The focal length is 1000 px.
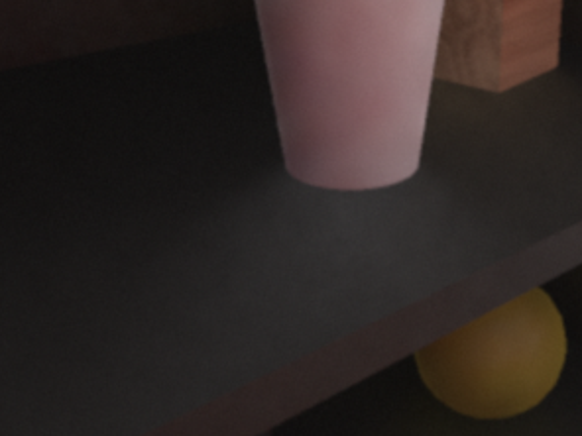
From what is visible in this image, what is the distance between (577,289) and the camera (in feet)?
1.912

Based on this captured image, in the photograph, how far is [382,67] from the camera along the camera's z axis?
1.110 ft

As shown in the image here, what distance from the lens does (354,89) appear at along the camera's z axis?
0.341 meters

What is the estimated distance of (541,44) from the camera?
0.478m

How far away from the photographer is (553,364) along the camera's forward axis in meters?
0.504

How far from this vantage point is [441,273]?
0.302 meters

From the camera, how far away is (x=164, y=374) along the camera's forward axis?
26.1 centimetres

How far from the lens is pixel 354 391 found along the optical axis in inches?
22.17
